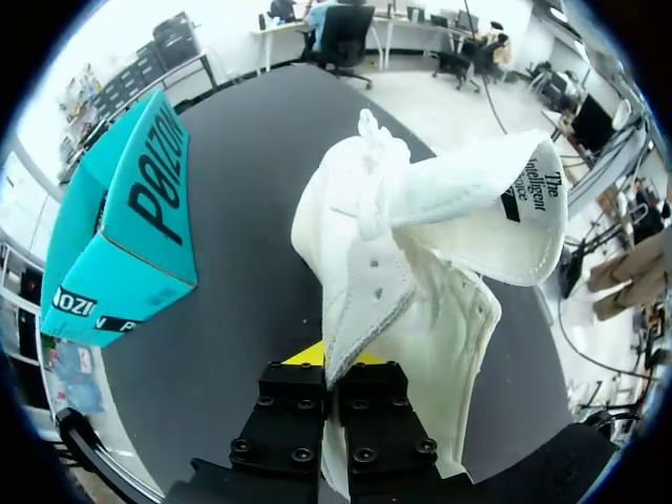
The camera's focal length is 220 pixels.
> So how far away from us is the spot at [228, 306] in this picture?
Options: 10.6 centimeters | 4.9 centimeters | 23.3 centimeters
23.3 centimeters
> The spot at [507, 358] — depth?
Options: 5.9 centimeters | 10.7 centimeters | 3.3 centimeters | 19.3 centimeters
19.3 centimeters
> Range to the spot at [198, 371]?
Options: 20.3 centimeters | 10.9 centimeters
20.3 centimeters
